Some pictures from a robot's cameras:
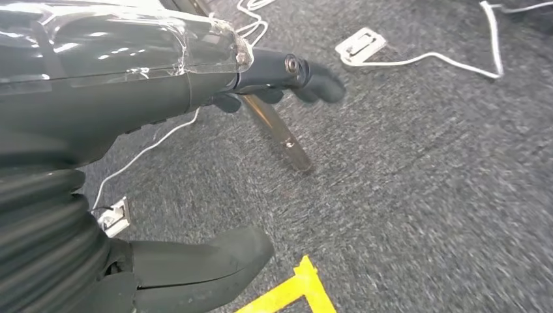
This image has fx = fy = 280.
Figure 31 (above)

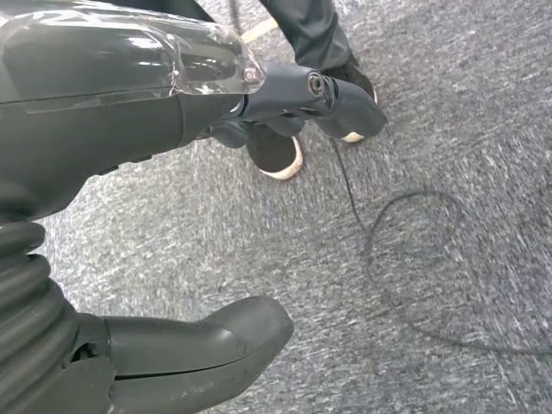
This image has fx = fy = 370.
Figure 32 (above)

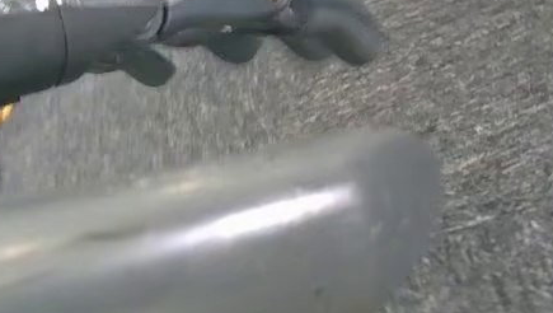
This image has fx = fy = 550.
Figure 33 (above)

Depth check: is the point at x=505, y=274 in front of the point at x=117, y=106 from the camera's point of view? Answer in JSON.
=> {"estimate": true}
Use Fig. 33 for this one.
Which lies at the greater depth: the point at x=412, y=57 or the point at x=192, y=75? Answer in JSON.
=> {"estimate": "point at x=192, y=75"}
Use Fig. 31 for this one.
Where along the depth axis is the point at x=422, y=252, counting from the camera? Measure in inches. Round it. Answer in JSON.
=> {"estimate_in": 16}
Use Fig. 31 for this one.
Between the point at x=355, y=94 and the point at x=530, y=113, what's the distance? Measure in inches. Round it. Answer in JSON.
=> {"estimate_in": 11}
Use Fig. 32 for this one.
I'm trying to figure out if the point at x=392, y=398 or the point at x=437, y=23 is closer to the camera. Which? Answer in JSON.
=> {"estimate": "point at x=392, y=398"}
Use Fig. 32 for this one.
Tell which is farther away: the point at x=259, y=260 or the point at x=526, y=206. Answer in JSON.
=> {"estimate": "point at x=259, y=260"}
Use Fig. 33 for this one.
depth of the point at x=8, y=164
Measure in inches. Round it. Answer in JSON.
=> {"estimate_in": 28}
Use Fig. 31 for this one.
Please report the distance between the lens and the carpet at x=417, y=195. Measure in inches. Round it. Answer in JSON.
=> {"estimate_in": 17}
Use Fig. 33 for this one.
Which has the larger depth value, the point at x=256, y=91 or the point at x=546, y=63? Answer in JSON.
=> {"estimate": "point at x=256, y=91"}
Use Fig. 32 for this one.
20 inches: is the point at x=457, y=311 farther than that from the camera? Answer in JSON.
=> {"estimate": false}
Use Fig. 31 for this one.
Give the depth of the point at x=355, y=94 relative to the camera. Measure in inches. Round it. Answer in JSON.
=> {"estimate_in": 22}
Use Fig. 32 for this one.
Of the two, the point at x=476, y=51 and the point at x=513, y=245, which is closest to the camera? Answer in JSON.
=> {"estimate": "point at x=513, y=245"}
